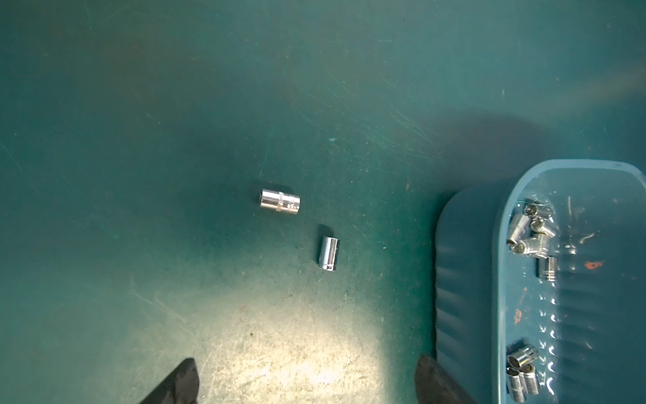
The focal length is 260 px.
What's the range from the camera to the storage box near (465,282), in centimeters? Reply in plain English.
The camera is separated from the storage box near (465,282) by 17.3cm.
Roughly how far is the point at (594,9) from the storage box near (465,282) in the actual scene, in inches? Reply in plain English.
The distance from the point at (594,9) to the storage box near (465,282) is 12.2in.
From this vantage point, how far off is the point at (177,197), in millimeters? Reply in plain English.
Measured from the camera, the point at (177,197) is 147mm away.
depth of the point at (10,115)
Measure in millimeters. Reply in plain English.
Measured from the camera, the point at (10,115) is 121mm away.
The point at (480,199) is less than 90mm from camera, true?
No
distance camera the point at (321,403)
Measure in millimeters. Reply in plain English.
From where the picture was taken, the point at (321,403) is about 180mm away.
